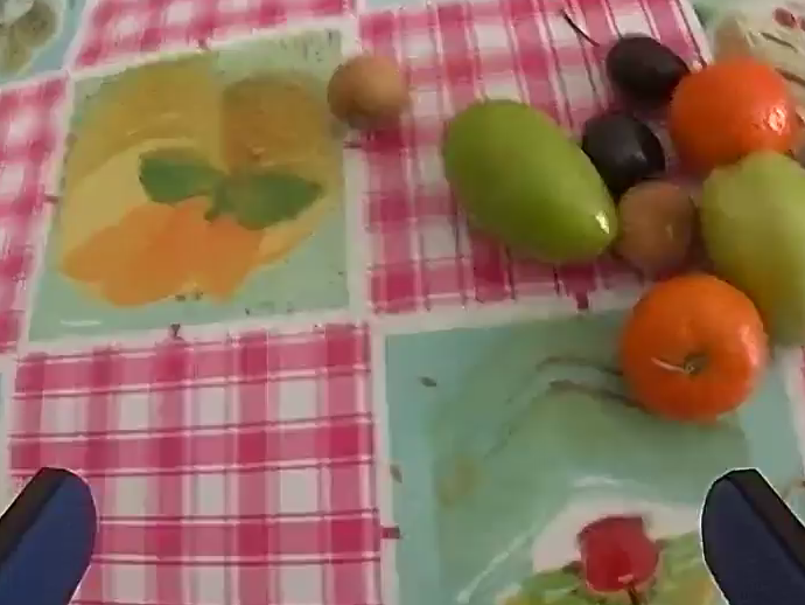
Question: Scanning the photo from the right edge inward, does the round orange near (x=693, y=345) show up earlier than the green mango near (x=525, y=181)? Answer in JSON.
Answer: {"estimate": "yes"}

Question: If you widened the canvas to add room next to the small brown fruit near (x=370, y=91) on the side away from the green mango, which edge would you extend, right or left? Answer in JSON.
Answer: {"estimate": "left"}

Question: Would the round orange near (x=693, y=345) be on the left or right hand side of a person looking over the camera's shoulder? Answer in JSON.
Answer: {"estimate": "right"}

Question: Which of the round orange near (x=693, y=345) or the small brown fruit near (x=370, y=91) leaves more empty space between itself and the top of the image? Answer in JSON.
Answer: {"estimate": "the round orange"}

